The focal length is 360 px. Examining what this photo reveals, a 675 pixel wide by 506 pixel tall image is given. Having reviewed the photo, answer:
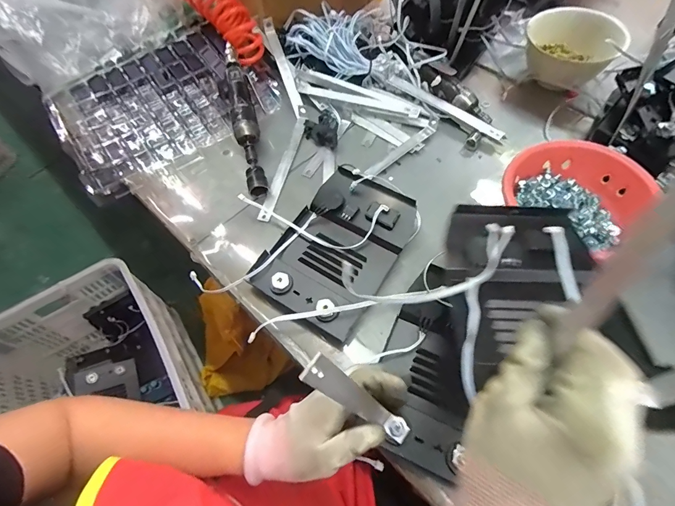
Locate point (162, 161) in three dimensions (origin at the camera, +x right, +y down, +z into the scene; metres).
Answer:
(-0.287, -0.151, 0.595)

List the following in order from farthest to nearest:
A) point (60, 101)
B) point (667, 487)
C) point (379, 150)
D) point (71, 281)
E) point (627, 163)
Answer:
point (71, 281)
point (60, 101)
point (379, 150)
point (627, 163)
point (667, 487)

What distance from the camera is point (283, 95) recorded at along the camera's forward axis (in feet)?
2.106

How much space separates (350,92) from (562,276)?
1.555ft

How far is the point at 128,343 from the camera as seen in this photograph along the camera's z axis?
1233mm

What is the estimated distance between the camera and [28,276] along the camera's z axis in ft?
6.190

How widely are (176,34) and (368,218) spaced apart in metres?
0.607

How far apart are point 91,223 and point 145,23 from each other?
1.557m

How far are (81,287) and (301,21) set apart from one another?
3.064ft

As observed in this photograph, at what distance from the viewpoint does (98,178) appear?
59.3 centimetres

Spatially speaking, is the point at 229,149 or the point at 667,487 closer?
the point at 667,487

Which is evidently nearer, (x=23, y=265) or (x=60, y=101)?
(x=60, y=101)

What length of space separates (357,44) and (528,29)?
29.4 cm

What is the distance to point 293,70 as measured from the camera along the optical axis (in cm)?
64.7

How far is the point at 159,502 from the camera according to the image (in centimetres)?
26.3

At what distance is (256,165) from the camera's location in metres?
0.567

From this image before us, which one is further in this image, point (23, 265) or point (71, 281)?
point (23, 265)

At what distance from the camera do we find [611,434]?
6.52 inches

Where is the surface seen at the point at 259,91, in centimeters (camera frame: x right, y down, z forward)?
(-13.9, -28.6, 64.1)

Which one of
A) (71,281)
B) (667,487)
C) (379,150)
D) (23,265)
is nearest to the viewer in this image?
(667,487)

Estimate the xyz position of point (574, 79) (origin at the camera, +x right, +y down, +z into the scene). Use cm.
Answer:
(38.9, -28.5, 59.4)

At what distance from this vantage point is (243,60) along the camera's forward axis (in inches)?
25.69

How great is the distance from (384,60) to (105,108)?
1.714 feet
